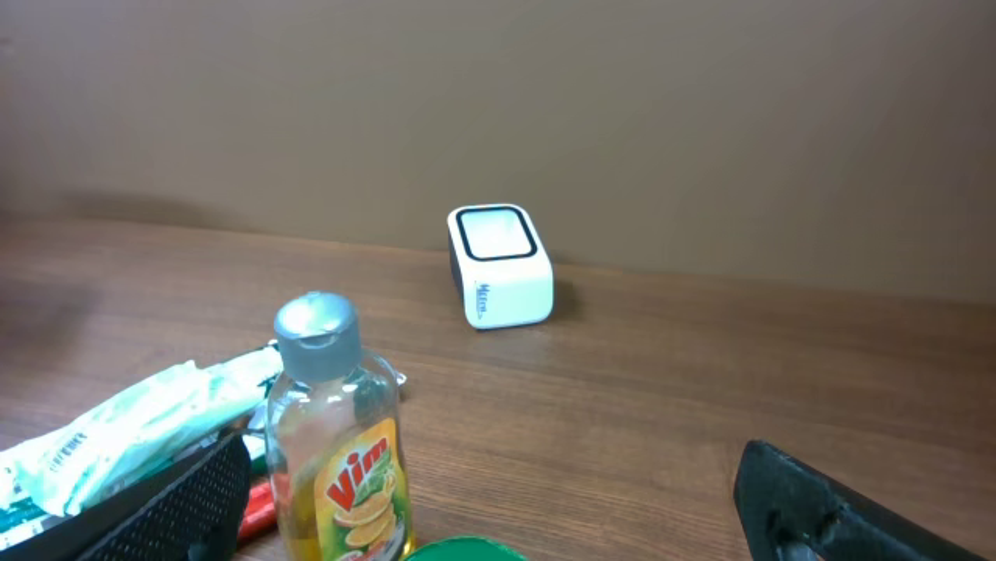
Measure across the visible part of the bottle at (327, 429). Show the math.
Actual span ≈ 5.2 cm
Edges: (267, 436), (397, 421)
Span in the image = √((397 - 267)² + (436 - 421)²) = 131 px
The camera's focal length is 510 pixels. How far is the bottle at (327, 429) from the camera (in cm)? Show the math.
Distance = focal length · actual span / span in the image = 510 · 5.2 / 131 = 20.2 cm
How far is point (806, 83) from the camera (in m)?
0.49
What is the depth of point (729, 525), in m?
0.30
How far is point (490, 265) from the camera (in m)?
0.49
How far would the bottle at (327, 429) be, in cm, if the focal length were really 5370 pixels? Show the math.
Distance = focal length · actual span / span in the image = 5370 · 5.2 / 131 = 213.2 cm
